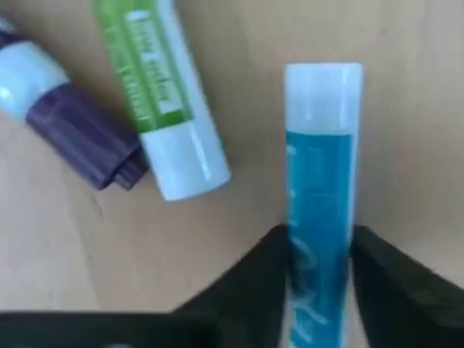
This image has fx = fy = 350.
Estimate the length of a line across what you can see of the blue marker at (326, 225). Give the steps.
Real size: about 1.6 cm
Edge pixels: (289, 225), (351, 225)
Size in pixels = 351 - 289 = 62 px
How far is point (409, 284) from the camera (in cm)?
7.2
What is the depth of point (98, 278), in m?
0.100
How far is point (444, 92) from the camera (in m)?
0.083
